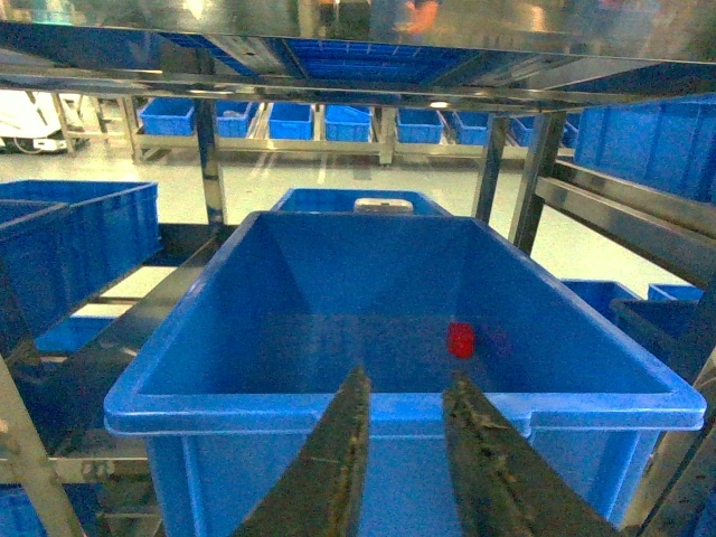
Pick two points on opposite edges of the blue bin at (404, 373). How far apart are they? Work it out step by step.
Real span ~ 35.8 cm
Opposite edges: (122, 375), (672, 372)
Span in the image = sqrt((672 - 122)**2 + (375 - 372)**2) = 550 px
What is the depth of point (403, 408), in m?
0.25
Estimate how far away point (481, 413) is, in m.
0.08
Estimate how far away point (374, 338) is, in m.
0.68
